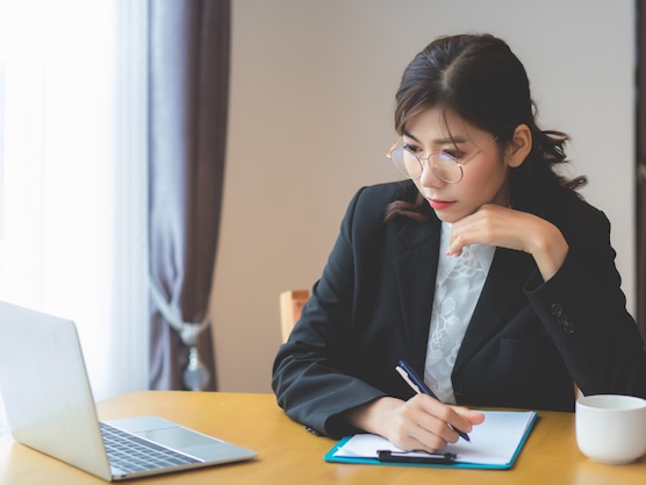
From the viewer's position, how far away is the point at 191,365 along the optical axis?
10.2ft

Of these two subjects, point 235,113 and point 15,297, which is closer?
point 15,297

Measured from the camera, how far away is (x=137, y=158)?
9.52 feet

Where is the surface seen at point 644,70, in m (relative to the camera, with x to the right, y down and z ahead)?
(1.23, -0.66, 3.47)

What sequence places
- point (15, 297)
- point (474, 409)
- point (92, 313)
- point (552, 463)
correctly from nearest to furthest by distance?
1. point (552, 463)
2. point (474, 409)
3. point (15, 297)
4. point (92, 313)

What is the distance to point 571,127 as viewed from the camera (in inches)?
139

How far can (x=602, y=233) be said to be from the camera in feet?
5.38

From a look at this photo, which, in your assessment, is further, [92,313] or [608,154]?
[608,154]

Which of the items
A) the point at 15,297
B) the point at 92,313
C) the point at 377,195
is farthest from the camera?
the point at 92,313

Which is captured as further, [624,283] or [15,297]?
[624,283]

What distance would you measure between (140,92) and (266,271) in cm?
100

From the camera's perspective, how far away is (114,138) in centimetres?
274

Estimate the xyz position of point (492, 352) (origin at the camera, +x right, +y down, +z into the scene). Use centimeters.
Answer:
(30, 19, 159)

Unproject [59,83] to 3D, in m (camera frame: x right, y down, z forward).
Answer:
(-0.71, -0.43, 2.43)

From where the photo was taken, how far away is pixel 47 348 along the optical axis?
3.65 feet

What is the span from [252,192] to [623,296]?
86.3 inches

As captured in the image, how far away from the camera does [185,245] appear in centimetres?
298

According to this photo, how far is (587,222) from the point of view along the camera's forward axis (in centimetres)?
164

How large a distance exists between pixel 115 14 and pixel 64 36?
0.33 m

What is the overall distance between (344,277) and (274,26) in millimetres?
2094

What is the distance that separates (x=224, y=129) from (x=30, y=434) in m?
2.05

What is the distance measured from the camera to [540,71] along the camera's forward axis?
11.6ft

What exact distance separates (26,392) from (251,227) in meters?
2.36
